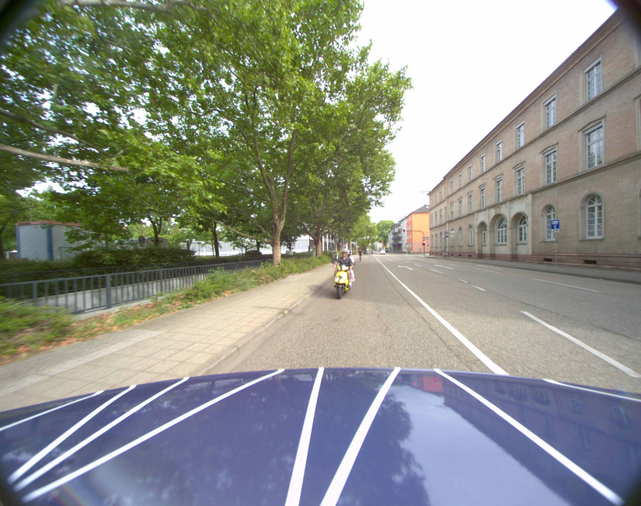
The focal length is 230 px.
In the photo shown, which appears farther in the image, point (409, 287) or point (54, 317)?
point (409, 287)

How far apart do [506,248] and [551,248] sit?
627 centimetres

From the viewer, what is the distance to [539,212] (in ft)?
58.2

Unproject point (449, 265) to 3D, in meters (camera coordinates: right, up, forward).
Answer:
(11.42, -0.89, 20.19)

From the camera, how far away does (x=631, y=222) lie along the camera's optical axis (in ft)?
37.9

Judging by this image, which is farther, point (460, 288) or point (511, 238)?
point (511, 238)

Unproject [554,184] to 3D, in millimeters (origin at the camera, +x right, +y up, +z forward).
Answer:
(16716, 5084, 16157)

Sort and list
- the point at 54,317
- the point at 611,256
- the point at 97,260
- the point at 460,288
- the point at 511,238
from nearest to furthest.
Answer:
the point at 54,317
the point at 460,288
the point at 97,260
the point at 611,256
the point at 511,238

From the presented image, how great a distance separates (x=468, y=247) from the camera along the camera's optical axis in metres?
30.5

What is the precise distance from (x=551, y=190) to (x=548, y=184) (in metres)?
0.95

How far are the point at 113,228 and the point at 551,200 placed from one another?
2768cm

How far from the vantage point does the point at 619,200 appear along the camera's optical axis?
1212 cm

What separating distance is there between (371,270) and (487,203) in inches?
693

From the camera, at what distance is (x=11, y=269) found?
831cm

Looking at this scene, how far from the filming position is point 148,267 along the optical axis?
11577mm

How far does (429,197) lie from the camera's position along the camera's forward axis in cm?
4977

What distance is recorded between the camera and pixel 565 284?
9501 millimetres

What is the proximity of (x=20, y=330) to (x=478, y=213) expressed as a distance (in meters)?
34.4

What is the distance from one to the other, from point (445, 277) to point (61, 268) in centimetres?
1791

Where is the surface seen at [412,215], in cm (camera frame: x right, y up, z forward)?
(2690, 1180, 6697)

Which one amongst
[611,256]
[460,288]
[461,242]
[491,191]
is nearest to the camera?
[460,288]

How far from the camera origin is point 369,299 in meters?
7.84

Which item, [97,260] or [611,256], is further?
[611,256]
